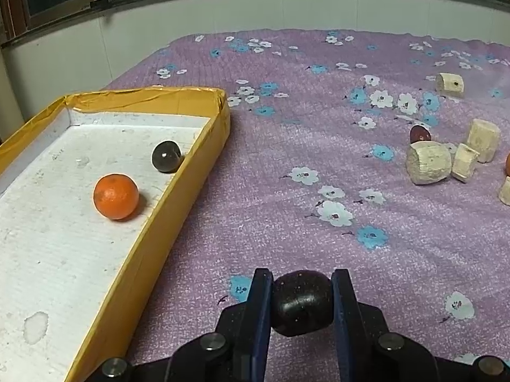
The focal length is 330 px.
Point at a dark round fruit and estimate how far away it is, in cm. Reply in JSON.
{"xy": [302, 303], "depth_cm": 10.1}
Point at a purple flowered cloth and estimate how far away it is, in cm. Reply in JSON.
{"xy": [412, 259], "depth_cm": 18.7}
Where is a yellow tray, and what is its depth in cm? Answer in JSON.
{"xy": [128, 291], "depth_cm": 13.8}
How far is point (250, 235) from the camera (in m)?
0.208
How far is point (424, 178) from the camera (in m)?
0.232
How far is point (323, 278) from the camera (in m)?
0.110
